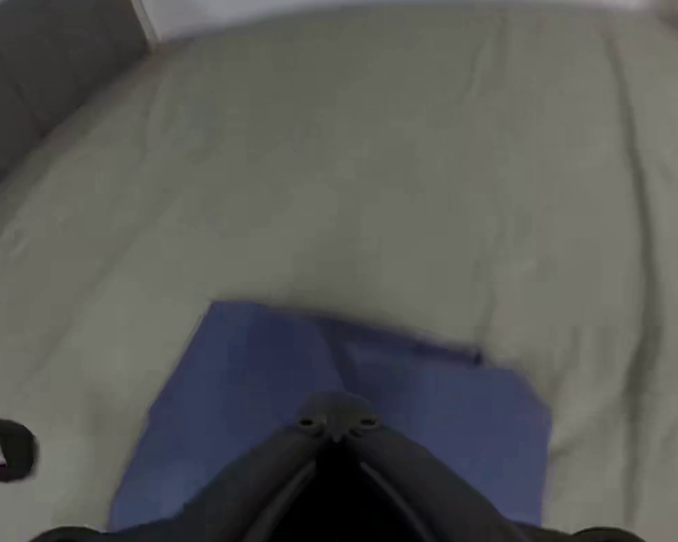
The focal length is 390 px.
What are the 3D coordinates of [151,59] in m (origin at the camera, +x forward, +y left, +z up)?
(0.731, 0.427, 0.470)

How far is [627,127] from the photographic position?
1.067 ft

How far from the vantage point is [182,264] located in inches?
12.74

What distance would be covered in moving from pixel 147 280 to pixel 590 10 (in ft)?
2.755

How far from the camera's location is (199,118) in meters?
0.476

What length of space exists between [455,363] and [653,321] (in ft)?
0.481

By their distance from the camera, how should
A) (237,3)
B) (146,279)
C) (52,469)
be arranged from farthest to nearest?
1. (237,3)
2. (146,279)
3. (52,469)

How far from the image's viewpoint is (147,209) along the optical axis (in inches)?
14.96

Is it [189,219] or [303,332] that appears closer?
[303,332]

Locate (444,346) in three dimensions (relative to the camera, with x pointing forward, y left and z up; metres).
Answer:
(0.238, -0.066, -0.048)

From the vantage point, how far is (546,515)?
0.167 metres

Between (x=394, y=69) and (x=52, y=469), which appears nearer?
(x=52, y=469)

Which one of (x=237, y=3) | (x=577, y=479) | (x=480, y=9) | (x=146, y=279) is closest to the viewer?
(x=577, y=479)

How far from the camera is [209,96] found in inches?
20.23

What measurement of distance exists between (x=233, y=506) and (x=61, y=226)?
1.560ft

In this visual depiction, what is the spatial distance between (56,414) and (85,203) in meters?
0.274

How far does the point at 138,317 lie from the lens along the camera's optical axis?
29.8 cm

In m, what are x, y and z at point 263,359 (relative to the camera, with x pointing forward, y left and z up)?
(0.247, 0.049, -0.058)

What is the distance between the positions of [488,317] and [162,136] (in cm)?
45.6

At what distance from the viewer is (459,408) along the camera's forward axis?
7.99 inches

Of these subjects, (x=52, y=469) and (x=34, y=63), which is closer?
(x=52, y=469)

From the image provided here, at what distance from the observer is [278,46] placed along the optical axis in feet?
1.925

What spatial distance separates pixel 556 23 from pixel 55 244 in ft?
2.653
